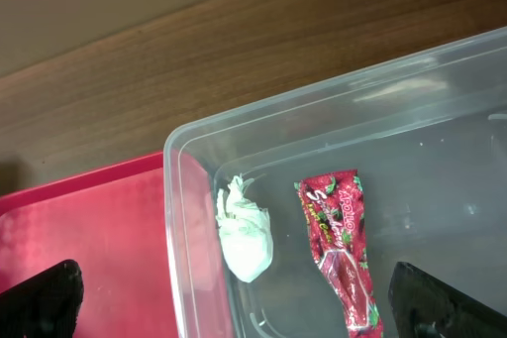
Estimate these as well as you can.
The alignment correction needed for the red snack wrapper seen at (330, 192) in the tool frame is 8.2 cm right and 7.4 cm down.
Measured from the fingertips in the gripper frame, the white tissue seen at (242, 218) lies 0.4 cm right, 8.9 cm down and 15.7 cm forward.
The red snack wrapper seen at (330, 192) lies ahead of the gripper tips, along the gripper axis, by 17.3 cm.
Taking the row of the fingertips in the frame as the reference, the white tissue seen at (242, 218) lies above it.
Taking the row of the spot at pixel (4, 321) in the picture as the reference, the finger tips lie above it.
